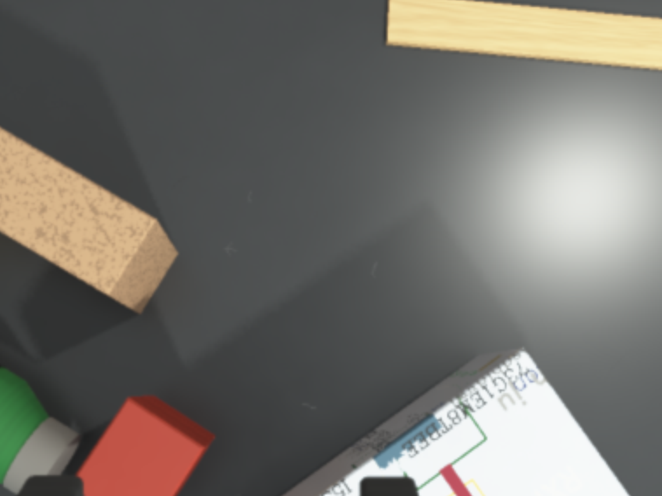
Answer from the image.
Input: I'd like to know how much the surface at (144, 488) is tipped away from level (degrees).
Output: 0
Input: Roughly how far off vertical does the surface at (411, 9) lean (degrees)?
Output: 90
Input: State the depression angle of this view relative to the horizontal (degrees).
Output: 80
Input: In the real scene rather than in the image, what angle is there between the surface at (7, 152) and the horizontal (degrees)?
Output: 0
